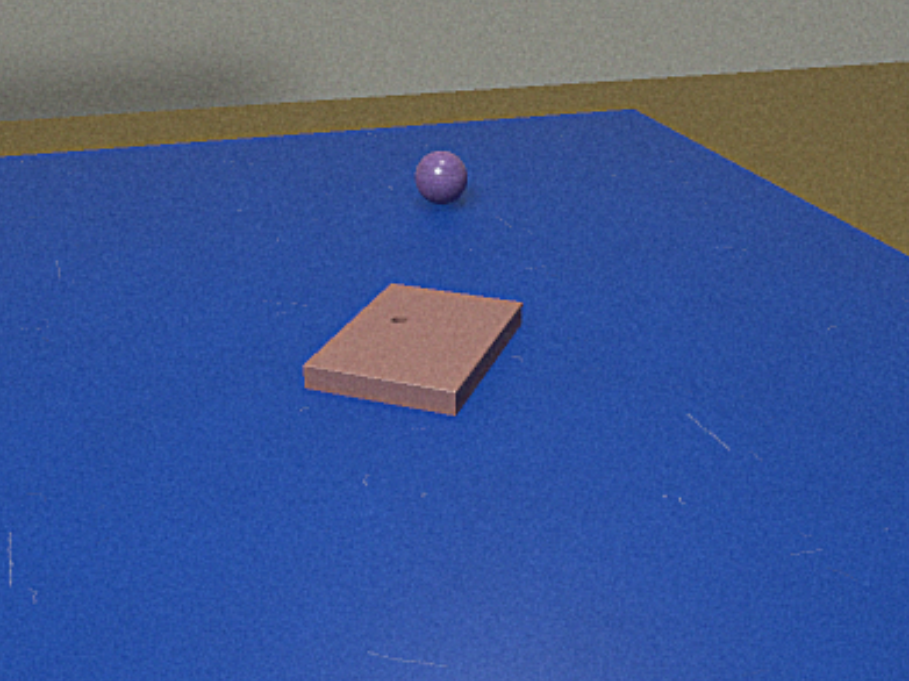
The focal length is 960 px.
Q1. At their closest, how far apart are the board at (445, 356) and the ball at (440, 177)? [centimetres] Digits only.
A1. 17.7

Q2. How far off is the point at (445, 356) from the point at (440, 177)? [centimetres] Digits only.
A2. 27.8

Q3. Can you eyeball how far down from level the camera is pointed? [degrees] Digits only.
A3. 27

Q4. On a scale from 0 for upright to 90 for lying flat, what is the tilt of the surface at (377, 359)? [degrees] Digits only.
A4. 90

